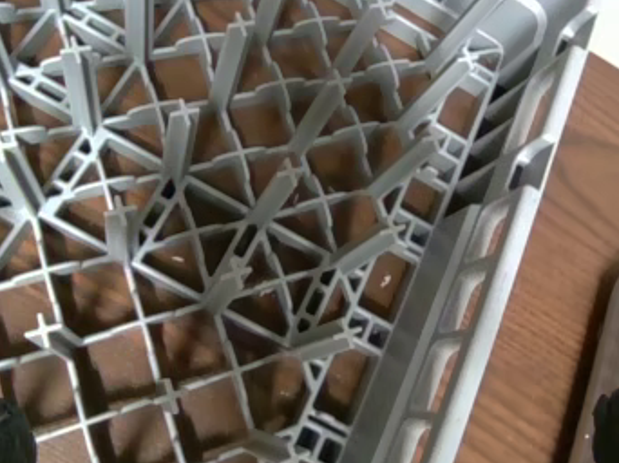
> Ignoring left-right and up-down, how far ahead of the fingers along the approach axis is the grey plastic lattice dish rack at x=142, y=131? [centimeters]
25.0 centimeters
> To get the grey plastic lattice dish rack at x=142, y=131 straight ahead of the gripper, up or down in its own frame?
down
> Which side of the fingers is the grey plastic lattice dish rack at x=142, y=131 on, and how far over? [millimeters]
left by 92 millimeters
